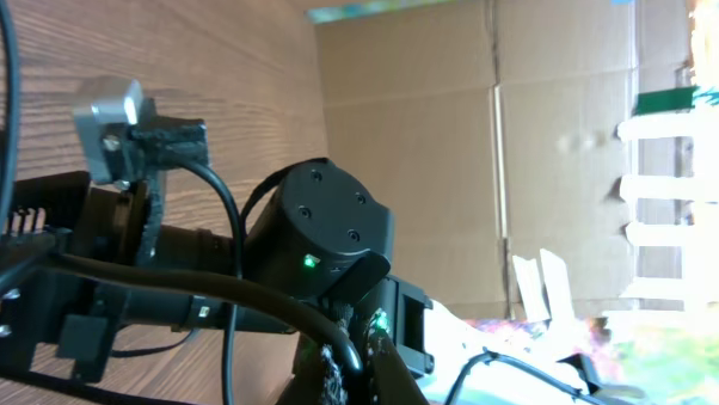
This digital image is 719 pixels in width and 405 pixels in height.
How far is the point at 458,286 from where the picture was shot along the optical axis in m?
1.051

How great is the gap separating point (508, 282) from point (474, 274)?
90 mm

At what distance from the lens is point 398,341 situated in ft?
0.859

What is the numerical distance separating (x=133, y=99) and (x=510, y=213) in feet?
3.171

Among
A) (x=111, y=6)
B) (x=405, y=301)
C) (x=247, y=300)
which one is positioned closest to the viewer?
(x=247, y=300)

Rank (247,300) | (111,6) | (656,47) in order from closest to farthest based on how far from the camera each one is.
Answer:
1. (247,300)
2. (111,6)
3. (656,47)

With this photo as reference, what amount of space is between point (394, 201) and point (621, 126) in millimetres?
581

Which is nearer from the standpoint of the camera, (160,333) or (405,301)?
(405,301)

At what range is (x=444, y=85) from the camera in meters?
0.978

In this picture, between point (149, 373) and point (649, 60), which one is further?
point (649, 60)

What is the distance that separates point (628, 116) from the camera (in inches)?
36.30

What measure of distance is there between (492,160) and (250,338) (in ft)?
2.364

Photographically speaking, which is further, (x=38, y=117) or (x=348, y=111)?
(x=348, y=111)

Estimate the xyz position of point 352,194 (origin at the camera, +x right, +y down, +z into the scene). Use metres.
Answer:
(-0.004, -0.005, 0.212)

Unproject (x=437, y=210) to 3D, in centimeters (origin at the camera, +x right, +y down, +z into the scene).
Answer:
(20.7, 2.2, 102.7)

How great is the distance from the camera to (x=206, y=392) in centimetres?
45.6

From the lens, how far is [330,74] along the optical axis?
102.3 centimetres

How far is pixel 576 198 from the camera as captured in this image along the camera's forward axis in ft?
3.182

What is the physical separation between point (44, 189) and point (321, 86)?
86.8 cm

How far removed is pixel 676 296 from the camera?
0.968 meters

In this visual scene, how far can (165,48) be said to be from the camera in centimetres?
43.6

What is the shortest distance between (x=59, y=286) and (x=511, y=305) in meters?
1.053

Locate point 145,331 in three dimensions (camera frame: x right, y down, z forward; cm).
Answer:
(-20.9, 12.6, 37.5)
